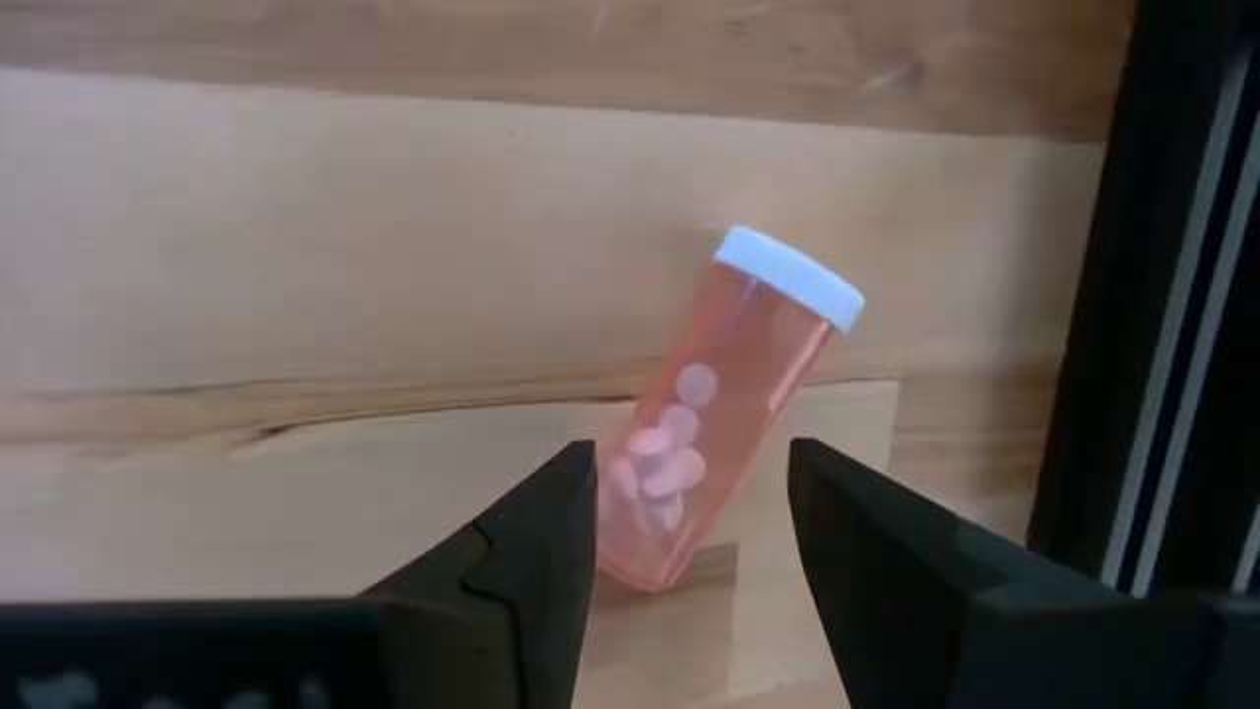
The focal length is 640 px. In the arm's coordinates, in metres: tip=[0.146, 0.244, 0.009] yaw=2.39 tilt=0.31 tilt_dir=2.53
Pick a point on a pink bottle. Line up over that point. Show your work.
Pink bottle: at (713, 426)
Where the gripper would land: (678, 434)
Offset right in the picture ≈ 0.008 m
Offset up in the picture ≈ 0.000 m
Picture right, in the arm's axes = (cos(yaw), sin(yaw)) = (cos(2.39), sin(2.39)) = (-0.731, 0.683)
Picture up, in the arm's axes = (-sin(yaw), cos(yaw)) = (-0.683, -0.731)
Move = offset right × picture right + offset up × picture up = 0.008 × (-0.731, 0.683) + 0.000 × (-0.683, -0.731) = (-0.006, 0.005) m
Goal = tip + move = (0.146, 0.244) + (-0.006, 0.005) = (0.140, 0.249) m
Distance to move = √((-0.006)² + 0.005²) = 0.008 m
Lined up before moving (within 0.02 m)? 0.008 < 0.02, so yes
